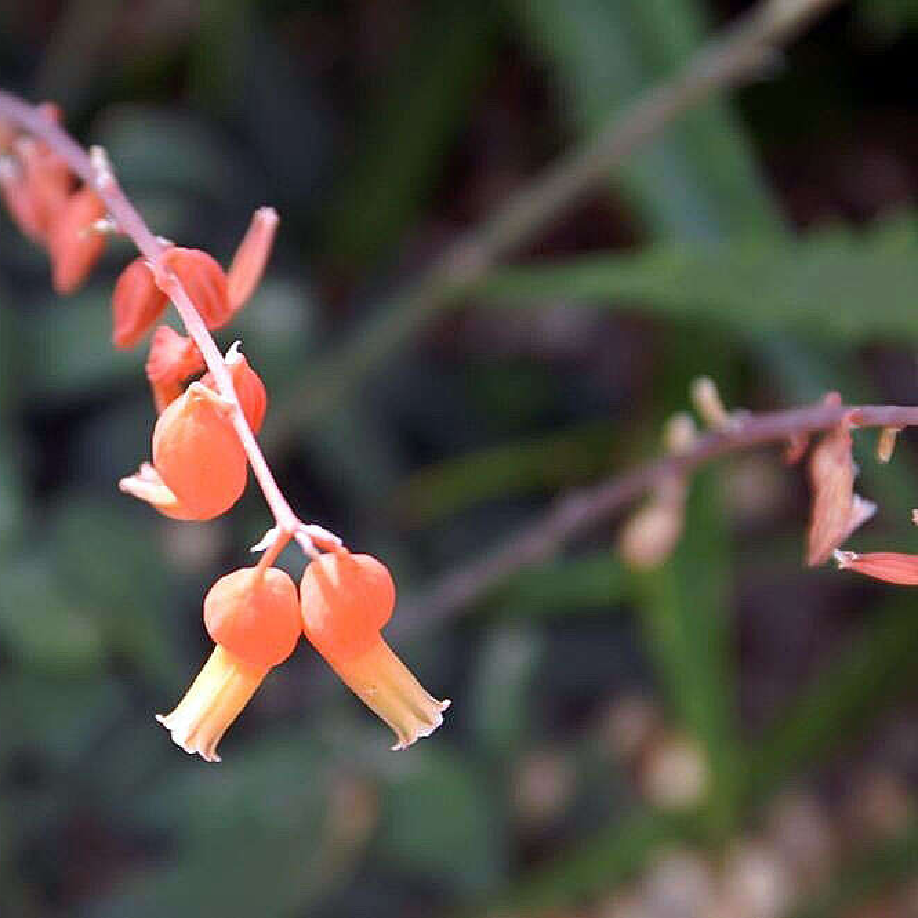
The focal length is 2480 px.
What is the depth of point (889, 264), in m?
0.28
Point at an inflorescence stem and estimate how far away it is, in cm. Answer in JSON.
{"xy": [111, 196], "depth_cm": 19.2}
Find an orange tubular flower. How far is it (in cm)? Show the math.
Location: (359, 642)
Endpoints: (320, 558), (417, 739)
Span in pixels = √((417 - 320)² + (739 - 558)²) = 205 px
Actual span ≈ 1.4 cm
Distance = focal length · actual span / span in pixels = 2480 · 1.4 / 205 = 16.9 cm
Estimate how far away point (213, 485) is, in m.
0.17
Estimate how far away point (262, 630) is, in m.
0.17
